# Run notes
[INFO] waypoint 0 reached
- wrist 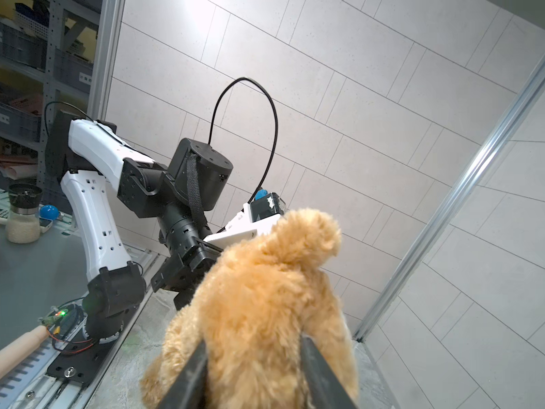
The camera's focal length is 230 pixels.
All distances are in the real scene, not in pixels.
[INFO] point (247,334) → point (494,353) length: 0.72 metres
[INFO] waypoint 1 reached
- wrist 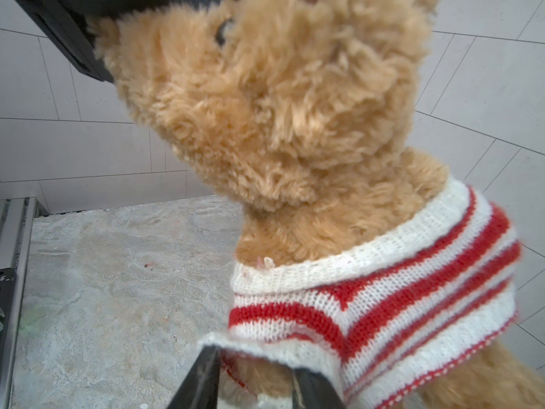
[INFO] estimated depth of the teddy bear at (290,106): 0.08 metres
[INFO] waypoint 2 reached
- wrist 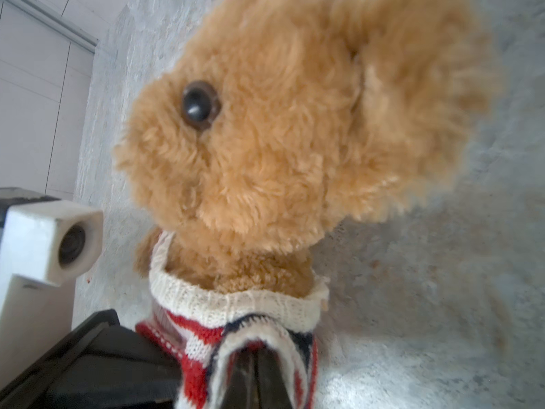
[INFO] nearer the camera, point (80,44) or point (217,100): point (217,100)
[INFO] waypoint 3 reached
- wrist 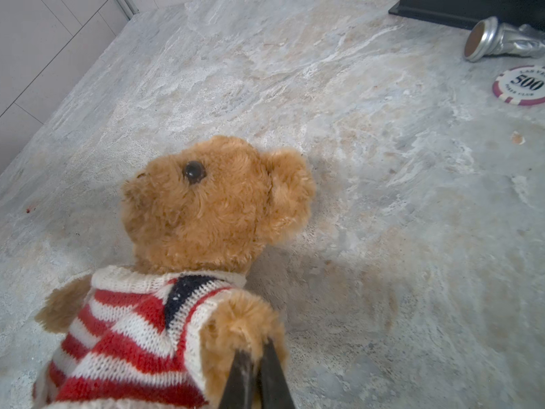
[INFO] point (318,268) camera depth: 0.19 metres
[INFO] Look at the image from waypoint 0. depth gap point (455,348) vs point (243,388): 0.53 metres
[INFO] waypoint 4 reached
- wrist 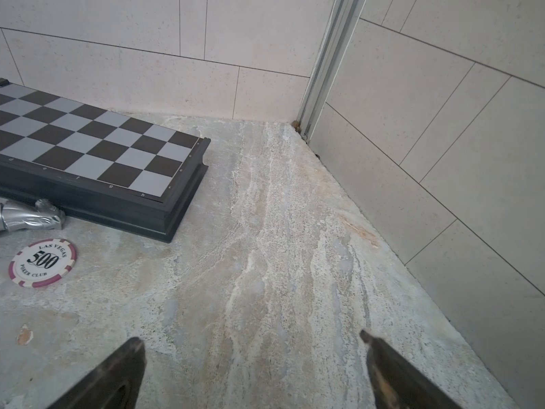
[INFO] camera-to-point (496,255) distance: 0.26 metres
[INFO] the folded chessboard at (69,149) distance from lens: 0.20 metres
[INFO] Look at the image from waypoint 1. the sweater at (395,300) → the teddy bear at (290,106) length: 0.08 metres
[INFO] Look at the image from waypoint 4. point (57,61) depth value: 0.30 metres
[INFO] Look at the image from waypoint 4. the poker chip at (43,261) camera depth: 0.16 metres
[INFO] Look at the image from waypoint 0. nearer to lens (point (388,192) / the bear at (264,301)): the bear at (264,301)
